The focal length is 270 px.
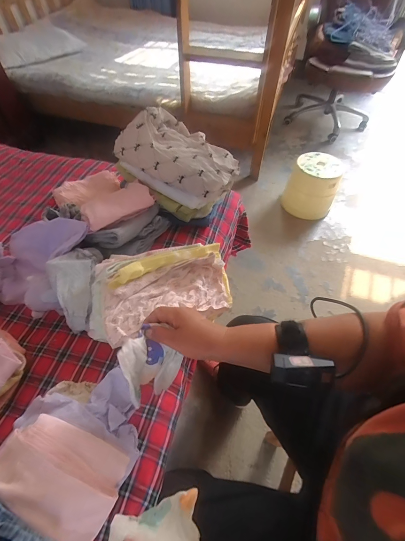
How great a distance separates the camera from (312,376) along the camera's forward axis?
29.9cm

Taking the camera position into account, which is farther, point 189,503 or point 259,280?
point 259,280

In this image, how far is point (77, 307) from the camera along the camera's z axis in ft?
1.637

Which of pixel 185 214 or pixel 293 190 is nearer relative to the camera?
pixel 185 214

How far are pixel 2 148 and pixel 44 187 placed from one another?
35.9 cm

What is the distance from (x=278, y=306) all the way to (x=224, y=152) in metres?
0.746

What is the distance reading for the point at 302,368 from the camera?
11.76 inches

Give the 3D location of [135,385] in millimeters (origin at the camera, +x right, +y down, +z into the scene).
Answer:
(-92, 158, 370)

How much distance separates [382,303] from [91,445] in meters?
1.243

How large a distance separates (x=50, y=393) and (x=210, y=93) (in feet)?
5.489

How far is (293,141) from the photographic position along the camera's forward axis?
2028mm

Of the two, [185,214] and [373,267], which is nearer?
[185,214]

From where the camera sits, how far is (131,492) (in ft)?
1.263

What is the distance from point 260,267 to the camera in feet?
4.192

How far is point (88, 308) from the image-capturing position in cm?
50.9

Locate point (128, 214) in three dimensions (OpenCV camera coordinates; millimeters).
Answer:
(-162, -121, 583)

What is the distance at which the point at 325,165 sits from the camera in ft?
4.536

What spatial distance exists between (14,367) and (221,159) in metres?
0.581

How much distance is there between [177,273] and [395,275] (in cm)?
123.9

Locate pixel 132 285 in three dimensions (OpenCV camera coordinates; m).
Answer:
(-0.132, 0.028, 0.506)

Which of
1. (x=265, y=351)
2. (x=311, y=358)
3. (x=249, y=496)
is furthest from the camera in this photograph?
(x=249, y=496)

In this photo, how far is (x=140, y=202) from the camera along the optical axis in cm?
60.2

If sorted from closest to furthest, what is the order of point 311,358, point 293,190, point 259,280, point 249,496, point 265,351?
point 311,358
point 265,351
point 249,496
point 259,280
point 293,190
